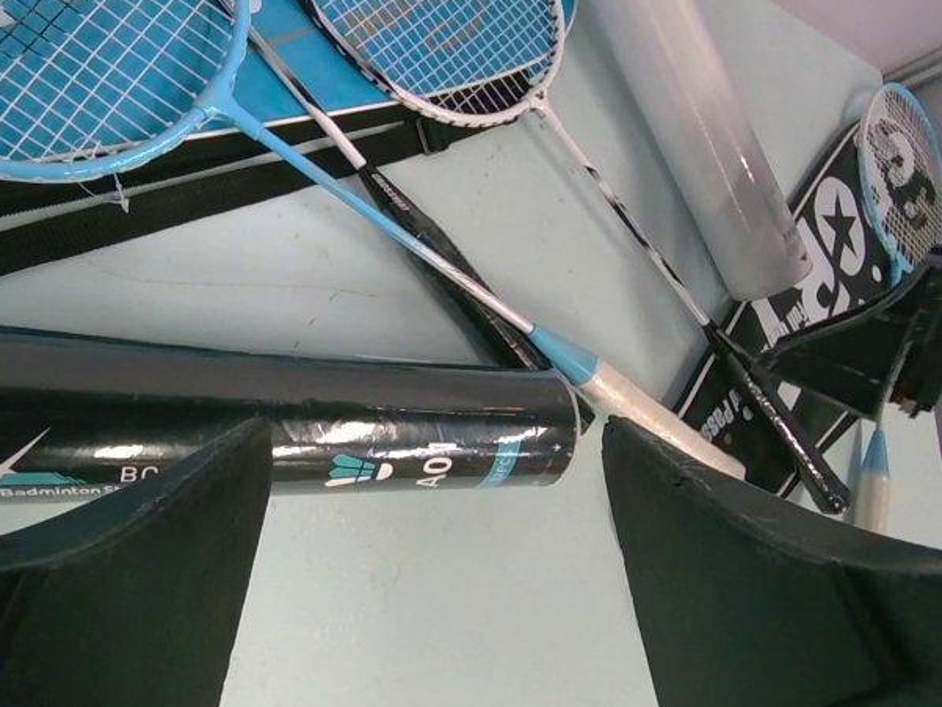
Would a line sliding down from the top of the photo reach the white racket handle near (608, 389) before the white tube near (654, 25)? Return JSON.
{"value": "no"}
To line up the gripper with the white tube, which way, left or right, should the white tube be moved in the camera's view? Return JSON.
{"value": "left"}
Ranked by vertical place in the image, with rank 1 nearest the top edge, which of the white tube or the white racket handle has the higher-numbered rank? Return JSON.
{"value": "the white racket handle"}
